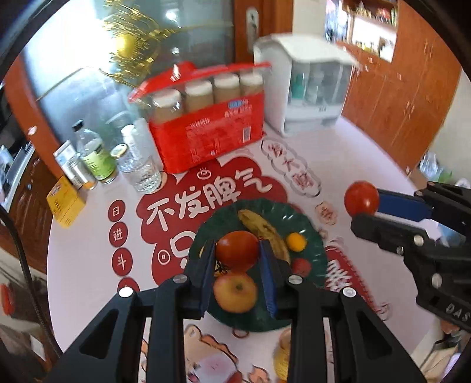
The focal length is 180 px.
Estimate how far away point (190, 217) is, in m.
0.36
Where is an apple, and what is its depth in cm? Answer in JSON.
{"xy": [236, 291], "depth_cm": 22.5}
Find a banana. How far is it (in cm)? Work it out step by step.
Position in the image: (259, 226)
Edges: (241, 209), (290, 257)
Size in pixels = sqrt((290 - 241)**2 + (257 - 209)**2) = 69 px
Real size ~ 11.9 cm
Distance from the camera = focal length * real size / size in pixels = 180 * 11.9 / 69 = 31.0 cm
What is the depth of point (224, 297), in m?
0.22
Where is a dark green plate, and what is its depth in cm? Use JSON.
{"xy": [282, 216], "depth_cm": 33.2}
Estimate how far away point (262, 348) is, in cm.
21.7
